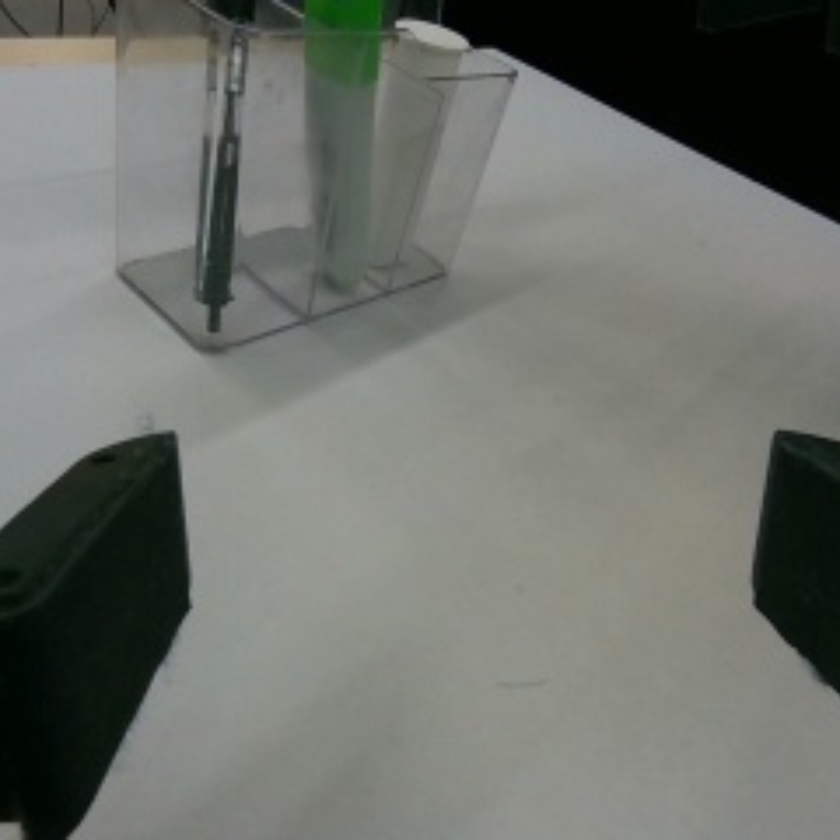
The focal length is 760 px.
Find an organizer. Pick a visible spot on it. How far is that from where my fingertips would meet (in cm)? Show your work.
Where the fingertips would meet: at (477, 470), depth ≈ 11.4 cm
Organizer: at (306, 131), depth ≈ 21.6 cm
Ahead = object depth − fingertip depth = 21.6 − 11.4 = 10.2 cm
Right of the fingertips ≈ -4.0 cm
Down from the fingertips ≈ -9.0 cm
Distance = √(ahead² + right² + down²) = √(10.2² + (-4.0)² + (-9.0)²) = 14.2 cm
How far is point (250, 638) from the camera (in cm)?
17.5
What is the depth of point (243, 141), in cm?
20.3
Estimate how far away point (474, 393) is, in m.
0.27
